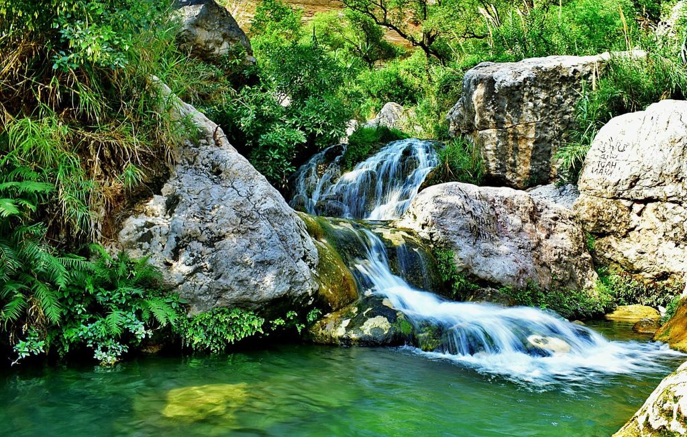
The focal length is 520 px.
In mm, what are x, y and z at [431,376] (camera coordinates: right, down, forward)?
(894, 1616, 5309)

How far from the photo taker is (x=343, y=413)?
14.1 ft

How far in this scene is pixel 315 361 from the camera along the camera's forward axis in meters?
5.66

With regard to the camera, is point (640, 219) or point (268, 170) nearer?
point (640, 219)

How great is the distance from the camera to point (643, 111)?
9.77 metres

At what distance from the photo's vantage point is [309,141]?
1302 cm

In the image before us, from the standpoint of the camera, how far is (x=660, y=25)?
1245 centimetres

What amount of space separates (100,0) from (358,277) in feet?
15.2

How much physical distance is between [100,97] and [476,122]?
28.6 ft

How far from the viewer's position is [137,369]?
5207mm

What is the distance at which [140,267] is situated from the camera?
5625 millimetres

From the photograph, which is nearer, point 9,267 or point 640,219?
point 9,267

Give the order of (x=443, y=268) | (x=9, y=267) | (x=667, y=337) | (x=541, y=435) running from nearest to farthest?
1. (x=541, y=435)
2. (x=9, y=267)
3. (x=667, y=337)
4. (x=443, y=268)

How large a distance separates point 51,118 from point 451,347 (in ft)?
17.2

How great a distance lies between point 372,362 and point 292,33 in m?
16.3

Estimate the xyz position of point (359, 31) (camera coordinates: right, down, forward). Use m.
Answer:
(0.76, -8.64, 24.02)

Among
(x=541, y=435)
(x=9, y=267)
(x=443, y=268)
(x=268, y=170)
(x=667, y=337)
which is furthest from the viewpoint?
(x=268, y=170)

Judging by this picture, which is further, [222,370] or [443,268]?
[443,268]

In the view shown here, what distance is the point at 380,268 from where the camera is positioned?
25.8 feet

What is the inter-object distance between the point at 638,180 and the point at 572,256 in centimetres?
178

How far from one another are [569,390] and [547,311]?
2990 mm

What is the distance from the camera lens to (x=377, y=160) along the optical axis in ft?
40.4

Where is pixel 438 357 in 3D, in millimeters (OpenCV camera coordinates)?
(1104, 1614, 6047)
